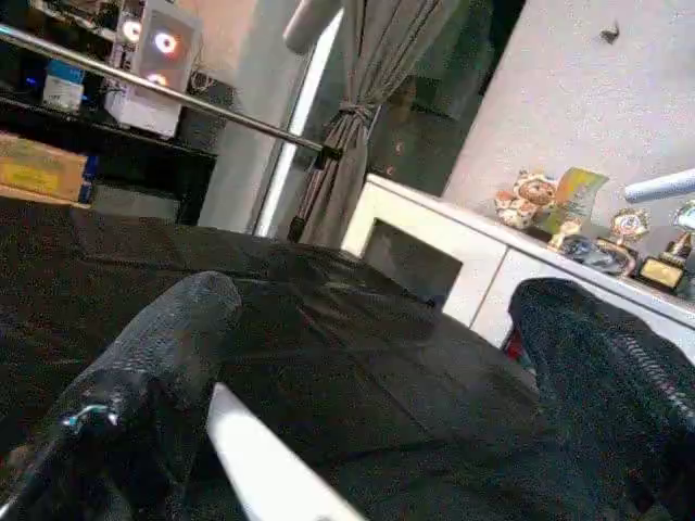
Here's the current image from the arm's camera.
point (188,308) z-depth: 0.08 meters
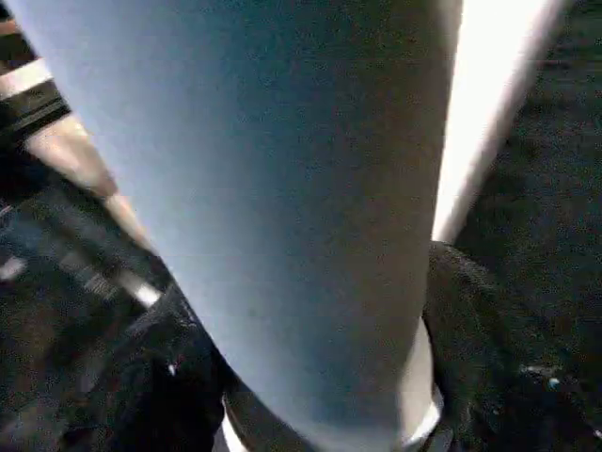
point (125,367) z-depth: 0.06 meters
